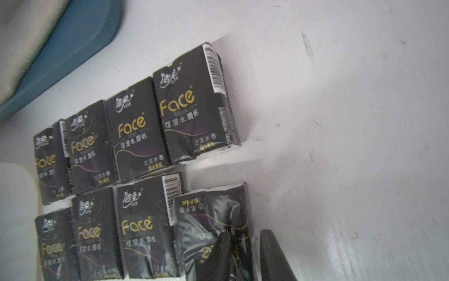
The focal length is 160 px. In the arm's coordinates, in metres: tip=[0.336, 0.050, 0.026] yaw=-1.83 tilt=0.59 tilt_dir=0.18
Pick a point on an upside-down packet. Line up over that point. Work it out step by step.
Upside-down packet: pixel (213, 216)
Going straight down, the gripper lands at: (235, 235)
Error right in the picture ~ -0.010 m
Error up in the picture ~ 0.013 m
Picture right, in the arm's axes = (cos(yaw), sin(yaw)) = (cos(-1.83), sin(-1.83)) = (-0.256, -0.967)
Picture up, in the arm's axes = (-sin(yaw), cos(yaw)) = (0.967, -0.256)
Move = error right * picture right + error up * picture up = -0.010 * (-0.256, -0.967) + 0.013 * (0.967, -0.256) = (0.015, 0.006) m
Goal = tip + move = (0.336, 0.050) + (0.015, 0.006) = (0.351, 0.056) m
Length of the move = sqrt(0.015**2 + 0.006**2) = 0.016 m
Lined up before moving (within 0.02 m)? 0.016 < 0.02, so yes
